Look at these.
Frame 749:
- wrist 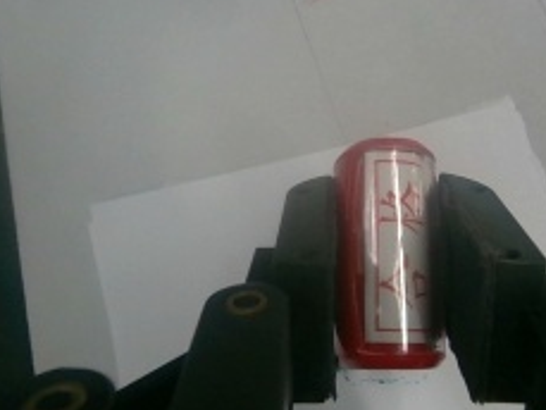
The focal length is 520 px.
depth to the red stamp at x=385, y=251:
8.9 centimeters
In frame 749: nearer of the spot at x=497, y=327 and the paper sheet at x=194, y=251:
the spot at x=497, y=327
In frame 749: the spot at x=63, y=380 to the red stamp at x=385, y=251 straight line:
5.2 centimeters
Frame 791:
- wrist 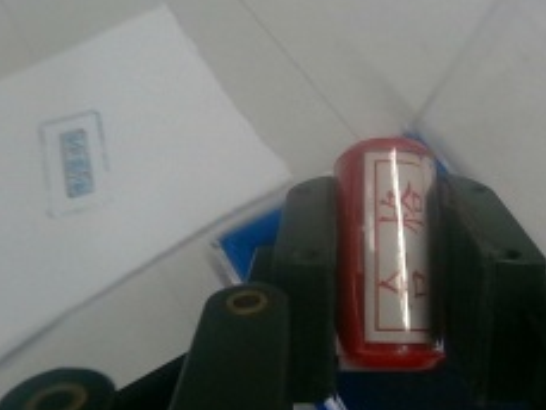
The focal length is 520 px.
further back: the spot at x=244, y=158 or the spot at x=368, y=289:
the spot at x=244, y=158
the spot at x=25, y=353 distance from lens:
18.6 centimeters
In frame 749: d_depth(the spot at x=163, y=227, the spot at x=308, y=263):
9.0 centimeters
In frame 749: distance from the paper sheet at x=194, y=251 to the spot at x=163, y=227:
1.3 centimeters
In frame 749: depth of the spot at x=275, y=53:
18.5 centimeters
